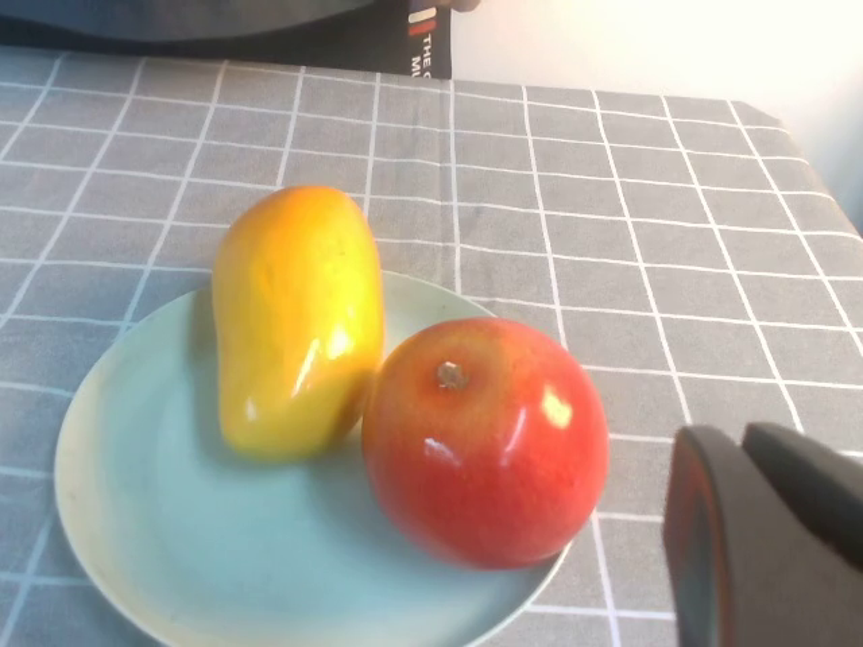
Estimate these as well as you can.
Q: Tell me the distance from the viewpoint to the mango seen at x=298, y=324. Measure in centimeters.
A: 28.7 cm
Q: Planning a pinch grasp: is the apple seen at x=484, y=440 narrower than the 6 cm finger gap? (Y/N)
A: N
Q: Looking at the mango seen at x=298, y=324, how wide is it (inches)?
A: 2.5 in
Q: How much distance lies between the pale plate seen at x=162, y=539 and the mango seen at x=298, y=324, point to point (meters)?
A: 0.085 m
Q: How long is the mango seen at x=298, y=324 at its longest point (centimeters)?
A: 10.6 cm
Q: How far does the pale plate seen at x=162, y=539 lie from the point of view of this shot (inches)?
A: 10.8 in
